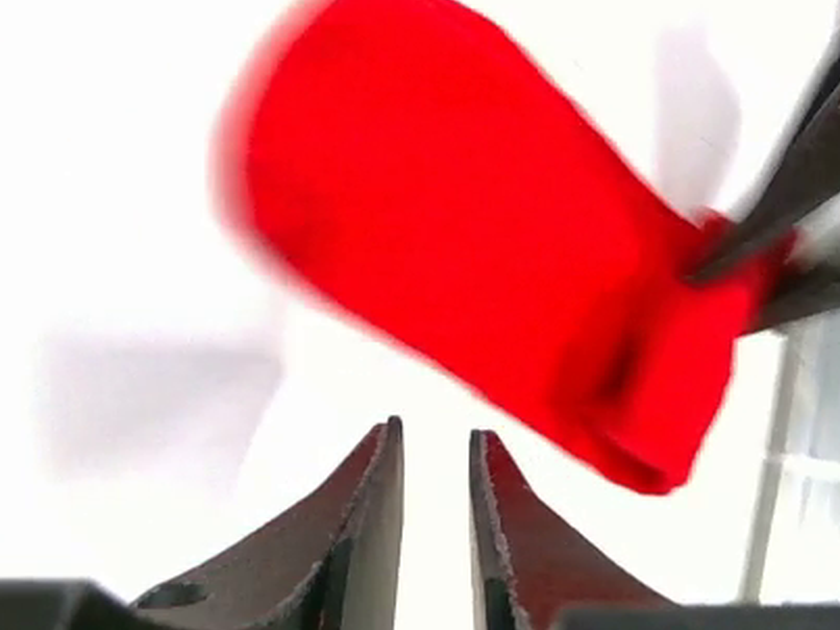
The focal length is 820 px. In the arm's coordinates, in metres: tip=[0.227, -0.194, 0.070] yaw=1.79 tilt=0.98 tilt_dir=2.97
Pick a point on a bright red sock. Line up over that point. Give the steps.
Bright red sock: pixel (403, 159)
Where the gripper would land: (319, 414)
Gap right in the picture ≈ 0.017 m
Gap up in the picture ≈ 0.065 m
Picture right, in the arm's axes = (cos(yaw), sin(yaw)) = (cos(1.79), sin(1.79)) = (-0.217, 0.976)
Picture up, in the arm's axes = (-sin(yaw), cos(yaw)) = (-0.976, -0.217)
Move = gap right × picture right + gap up × picture up = 0.017 × (-0.217, 0.976) + 0.065 × (-0.976, -0.217) = (-0.067, 0.002) m
Target = tip + move = (0.227, -0.194) + (-0.067, 0.002) = (0.160, -0.192) m
Length of the move = √((-0.067)² + 0.002²) = 0.067 m
Lined up to begin with (within 0.02 m)? 0.067 ≥ 0.02, so no
